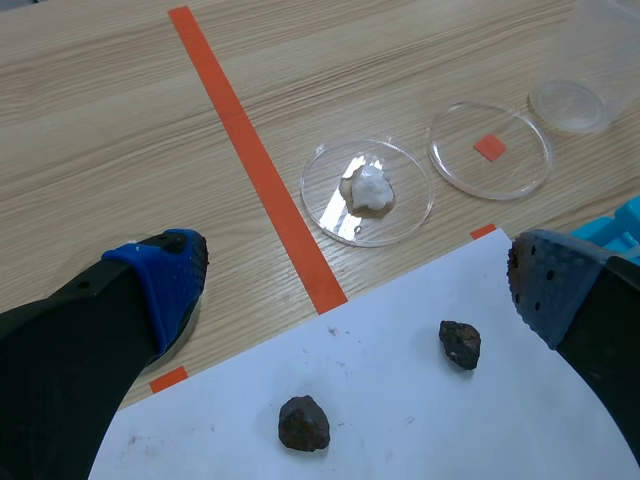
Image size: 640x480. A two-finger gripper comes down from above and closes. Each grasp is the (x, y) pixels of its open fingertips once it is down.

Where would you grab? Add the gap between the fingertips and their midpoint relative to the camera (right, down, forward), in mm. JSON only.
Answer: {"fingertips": [[337, 183], [407, 198]], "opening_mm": 51, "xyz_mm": [34, -39, 276]}

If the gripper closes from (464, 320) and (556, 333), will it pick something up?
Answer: No

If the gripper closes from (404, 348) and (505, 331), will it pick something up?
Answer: Yes

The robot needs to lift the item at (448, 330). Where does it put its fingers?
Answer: [[420, 345], [491, 348]]

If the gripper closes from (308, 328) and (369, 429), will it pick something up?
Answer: No

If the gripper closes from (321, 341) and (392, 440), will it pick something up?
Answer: No

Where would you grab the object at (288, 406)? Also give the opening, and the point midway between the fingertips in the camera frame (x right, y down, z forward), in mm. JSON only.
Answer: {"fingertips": [[259, 424], [348, 422]], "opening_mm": 47, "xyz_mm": [-10, 93, 206]}

